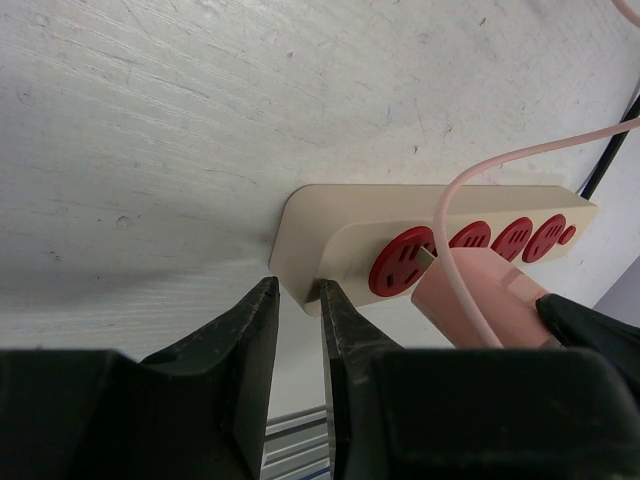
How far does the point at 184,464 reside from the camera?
62 millimetres

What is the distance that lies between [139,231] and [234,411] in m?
0.072

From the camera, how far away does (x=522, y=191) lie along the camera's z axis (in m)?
0.242

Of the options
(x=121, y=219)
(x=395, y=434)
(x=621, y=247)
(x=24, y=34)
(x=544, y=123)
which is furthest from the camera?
(x=621, y=247)

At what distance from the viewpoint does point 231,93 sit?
118 mm

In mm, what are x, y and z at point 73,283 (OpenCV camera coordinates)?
(-77, 13, 125)

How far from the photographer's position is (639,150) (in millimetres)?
339

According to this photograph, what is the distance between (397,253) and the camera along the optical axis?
16.0 centimetres

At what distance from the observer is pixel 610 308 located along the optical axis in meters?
0.680

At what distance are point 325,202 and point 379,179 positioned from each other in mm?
41

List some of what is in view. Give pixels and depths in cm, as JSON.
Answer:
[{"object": "plug", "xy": [485, 300], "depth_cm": 12.9}]

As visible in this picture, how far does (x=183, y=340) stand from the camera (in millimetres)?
88

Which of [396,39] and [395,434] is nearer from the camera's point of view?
[395,434]

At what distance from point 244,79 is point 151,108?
2.9 centimetres

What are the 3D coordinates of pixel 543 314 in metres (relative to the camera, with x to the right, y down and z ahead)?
(0.069, 0.021, 0.116)

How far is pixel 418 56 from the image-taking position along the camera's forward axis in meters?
0.149

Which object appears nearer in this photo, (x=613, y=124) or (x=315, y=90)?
(x=315, y=90)

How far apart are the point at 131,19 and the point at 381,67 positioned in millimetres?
85
